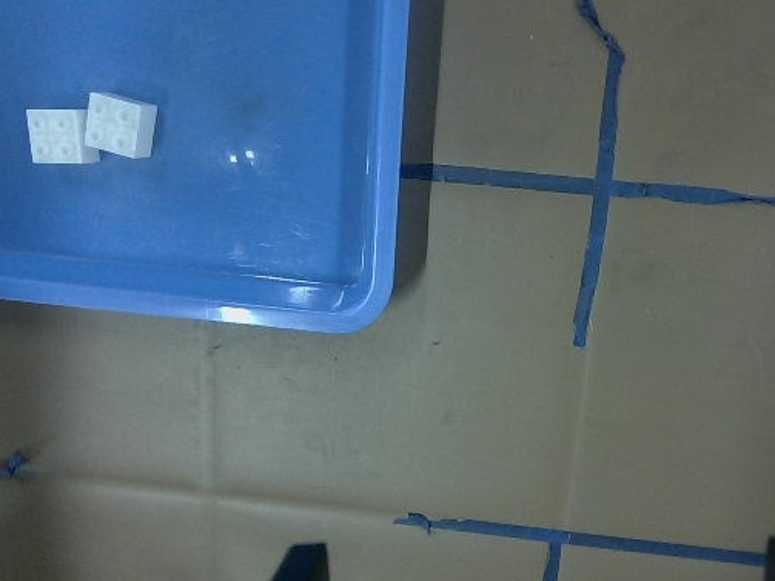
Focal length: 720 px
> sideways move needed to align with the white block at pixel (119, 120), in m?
Left by 0.233 meters.
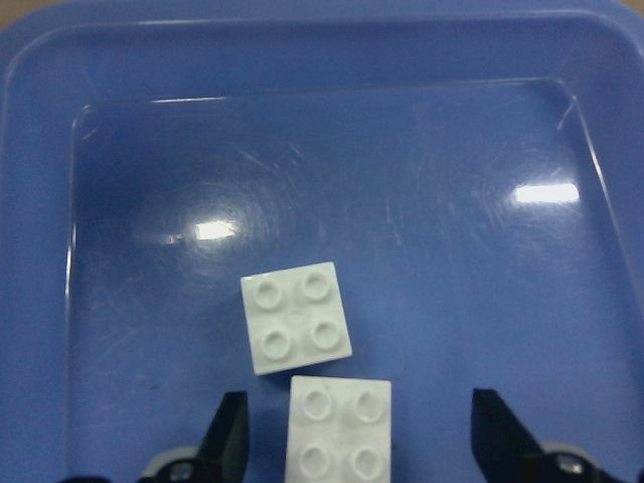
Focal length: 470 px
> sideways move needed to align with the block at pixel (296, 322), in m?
Left by 0.021 meters.
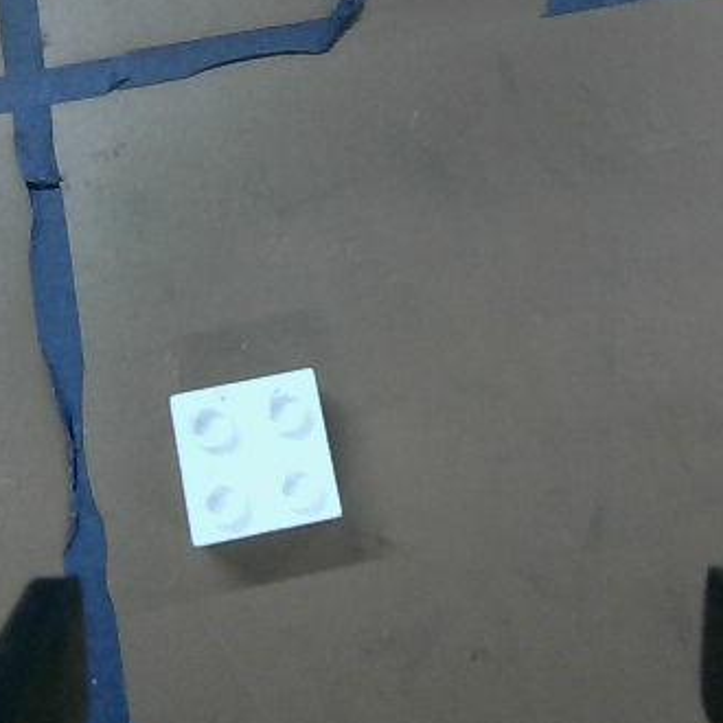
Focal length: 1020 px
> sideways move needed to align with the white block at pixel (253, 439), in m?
Left by 0.025 meters.
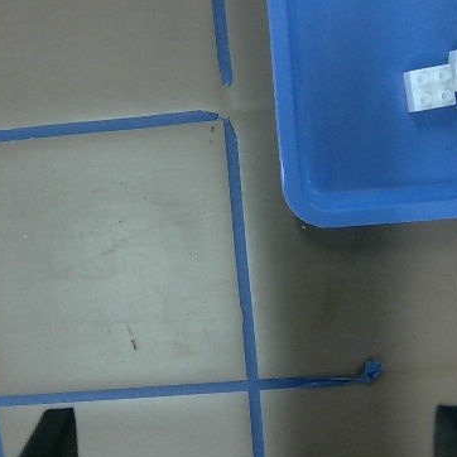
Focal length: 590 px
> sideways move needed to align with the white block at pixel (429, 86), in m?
Right by 0.154 meters.
